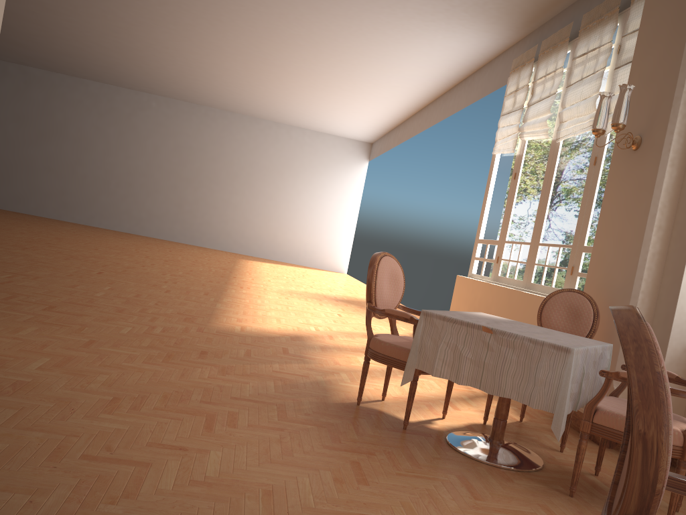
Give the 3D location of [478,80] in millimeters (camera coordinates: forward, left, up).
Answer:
(9222, -2106, 2863)

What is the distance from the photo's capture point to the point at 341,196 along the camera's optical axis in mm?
17822

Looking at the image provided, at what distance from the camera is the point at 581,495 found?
9.07 ft

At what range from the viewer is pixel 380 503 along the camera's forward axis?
2241 millimetres

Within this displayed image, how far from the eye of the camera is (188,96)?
634 inches

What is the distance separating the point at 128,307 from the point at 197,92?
11.3m

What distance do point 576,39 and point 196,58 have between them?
26.8 ft

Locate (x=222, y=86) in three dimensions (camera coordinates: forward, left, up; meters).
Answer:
(14.06, 2.85, 4.22)

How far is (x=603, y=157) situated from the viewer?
5.21 meters

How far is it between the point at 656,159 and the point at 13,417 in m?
3.74

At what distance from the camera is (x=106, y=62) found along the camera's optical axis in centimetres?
1392

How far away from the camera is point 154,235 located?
56.2 ft

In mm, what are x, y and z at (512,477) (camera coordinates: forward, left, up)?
(2826, -805, -1009)

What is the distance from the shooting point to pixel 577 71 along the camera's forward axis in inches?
232

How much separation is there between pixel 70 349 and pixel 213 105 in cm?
1426

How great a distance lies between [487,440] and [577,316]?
1169 mm

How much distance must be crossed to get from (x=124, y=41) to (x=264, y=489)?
11.7m

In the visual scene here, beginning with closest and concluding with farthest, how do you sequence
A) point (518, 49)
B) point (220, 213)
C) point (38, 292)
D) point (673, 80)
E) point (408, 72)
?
point (673, 80) < point (38, 292) < point (518, 49) < point (408, 72) < point (220, 213)

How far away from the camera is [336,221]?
1786 centimetres

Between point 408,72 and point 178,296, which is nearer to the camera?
point 178,296

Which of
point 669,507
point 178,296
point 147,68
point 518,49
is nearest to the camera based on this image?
point 669,507

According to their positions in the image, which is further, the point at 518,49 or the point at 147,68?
the point at 147,68

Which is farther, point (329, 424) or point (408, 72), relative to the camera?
point (408, 72)
